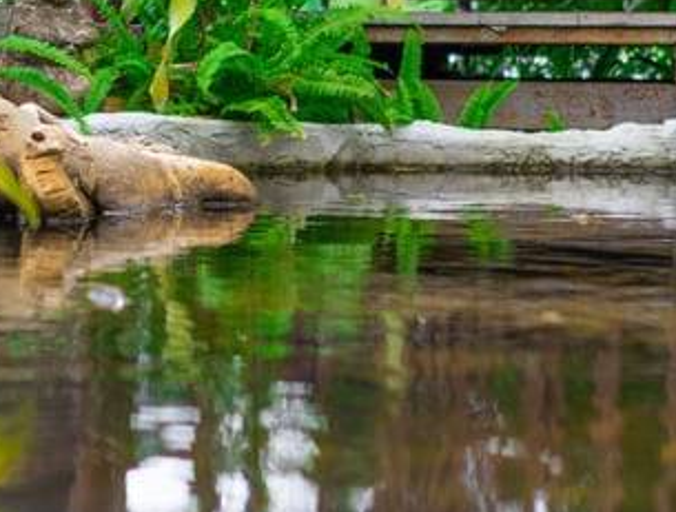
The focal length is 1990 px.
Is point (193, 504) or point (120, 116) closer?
point (193, 504)

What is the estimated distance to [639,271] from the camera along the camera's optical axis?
12.1 feet

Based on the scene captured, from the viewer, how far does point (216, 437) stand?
2.07m

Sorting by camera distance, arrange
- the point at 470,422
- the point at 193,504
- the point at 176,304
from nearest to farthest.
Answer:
the point at 193,504 < the point at 470,422 < the point at 176,304

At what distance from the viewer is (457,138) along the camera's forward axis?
23.4ft

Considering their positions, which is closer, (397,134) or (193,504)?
(193,504)

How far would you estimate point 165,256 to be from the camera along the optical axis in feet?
13.1

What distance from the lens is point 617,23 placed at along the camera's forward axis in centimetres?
810

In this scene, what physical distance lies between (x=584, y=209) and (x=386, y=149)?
6.17 ft

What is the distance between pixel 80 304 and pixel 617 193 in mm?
3220

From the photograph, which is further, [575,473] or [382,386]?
[382,386]

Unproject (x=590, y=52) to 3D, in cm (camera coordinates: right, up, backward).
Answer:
(128, 103, -1007)

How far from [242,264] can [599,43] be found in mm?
4671

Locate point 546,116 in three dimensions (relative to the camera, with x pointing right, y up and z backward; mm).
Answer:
(842, 564, -8028)

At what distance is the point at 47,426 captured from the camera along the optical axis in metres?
2.10

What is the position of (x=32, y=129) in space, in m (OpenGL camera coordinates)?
(-0.78, 0.32, -5.06)

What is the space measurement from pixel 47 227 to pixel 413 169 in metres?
2.56

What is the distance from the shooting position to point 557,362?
2580mm

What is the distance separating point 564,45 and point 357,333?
20.5ft

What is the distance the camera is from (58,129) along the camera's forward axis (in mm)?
5149

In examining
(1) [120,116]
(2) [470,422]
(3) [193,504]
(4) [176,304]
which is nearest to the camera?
(3) [193,504]

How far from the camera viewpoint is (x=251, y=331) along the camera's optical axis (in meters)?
2.86

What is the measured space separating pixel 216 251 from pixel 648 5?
22.1ft
